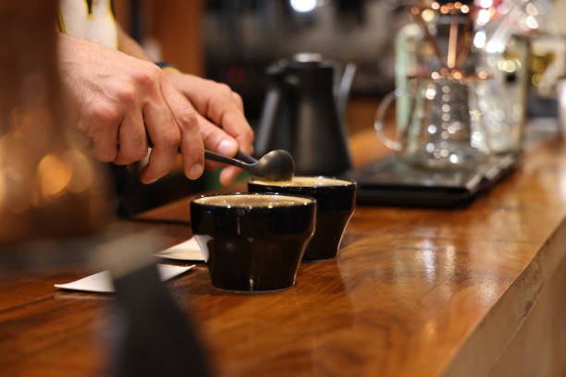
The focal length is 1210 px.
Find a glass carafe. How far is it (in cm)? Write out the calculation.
Position in the image: (437, 123)
Edges: (377, 109), (485, 134)
Size in pixels = √((485 - 377)² + (134 - 109)²) = 111 px
Real size ≈ 13.3 cm
Distance = focal length · real size / size in pixels = 1210 · 13.3 / 111 = 145.0 cm
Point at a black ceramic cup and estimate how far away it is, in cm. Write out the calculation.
Position in the image: (252, 238)
Edges: (196, 238), (312, 236)
Size in pixels = √((312 - 196)² + (238 - 236)²) = 116 px
Real size ≈ 8.6 cm
Distance = focal length · real size / size in pixels = 1210 · 8.6 / 116 = 89.7 cm
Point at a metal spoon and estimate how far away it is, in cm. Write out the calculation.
Position in the image: (257, 168)
Edges: (150, 146), (294, 170)
Size in pixels = √((294 - 150)² + (170 - 146)²) = 146 px
Real size ≈ 12.6 cm
Distance = focal length · real size / size in pixels = 1210 · 12.6 / 146 = 104.4 cm
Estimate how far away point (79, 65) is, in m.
0.988
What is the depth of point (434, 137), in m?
1.458
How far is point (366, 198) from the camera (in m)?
1.313
